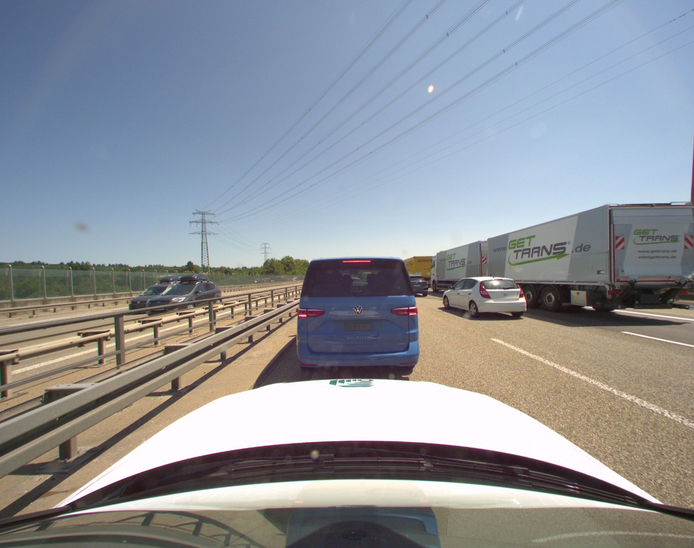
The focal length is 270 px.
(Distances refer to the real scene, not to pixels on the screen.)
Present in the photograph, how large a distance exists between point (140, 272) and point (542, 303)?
1477 inches

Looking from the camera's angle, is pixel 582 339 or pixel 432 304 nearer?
pixel 582 339

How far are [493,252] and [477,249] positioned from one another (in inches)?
58.2

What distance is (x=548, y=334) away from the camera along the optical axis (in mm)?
6771

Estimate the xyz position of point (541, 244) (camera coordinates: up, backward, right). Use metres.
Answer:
(1.20, -11.33, 8.15)

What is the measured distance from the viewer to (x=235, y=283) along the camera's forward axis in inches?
2209

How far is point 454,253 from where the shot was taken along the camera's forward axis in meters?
20.7

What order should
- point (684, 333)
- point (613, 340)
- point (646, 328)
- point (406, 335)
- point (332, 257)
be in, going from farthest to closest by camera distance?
point (646, 328), point (684, 333), point (613, 340), point (332, 257), point (406, 335)

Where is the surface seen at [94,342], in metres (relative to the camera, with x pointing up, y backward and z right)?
(-1.27, -5.08, -4.73)

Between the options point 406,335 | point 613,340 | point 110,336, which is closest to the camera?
point 406,335

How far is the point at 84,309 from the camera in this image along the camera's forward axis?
23.5m

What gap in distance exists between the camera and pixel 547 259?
36.0 feet

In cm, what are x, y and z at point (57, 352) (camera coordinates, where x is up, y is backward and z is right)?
(-126, -443, -473)

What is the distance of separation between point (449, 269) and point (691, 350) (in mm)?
16750

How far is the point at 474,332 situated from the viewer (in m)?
7.26

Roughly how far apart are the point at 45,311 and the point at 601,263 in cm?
3390

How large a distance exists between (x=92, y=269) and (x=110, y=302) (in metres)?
3.35

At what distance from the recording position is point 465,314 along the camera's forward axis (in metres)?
10.7

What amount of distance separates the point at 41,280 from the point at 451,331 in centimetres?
2982

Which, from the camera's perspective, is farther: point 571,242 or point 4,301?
point 4,301

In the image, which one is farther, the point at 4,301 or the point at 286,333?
the point at 4,301

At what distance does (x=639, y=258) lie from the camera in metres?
8.24

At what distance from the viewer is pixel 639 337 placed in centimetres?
631
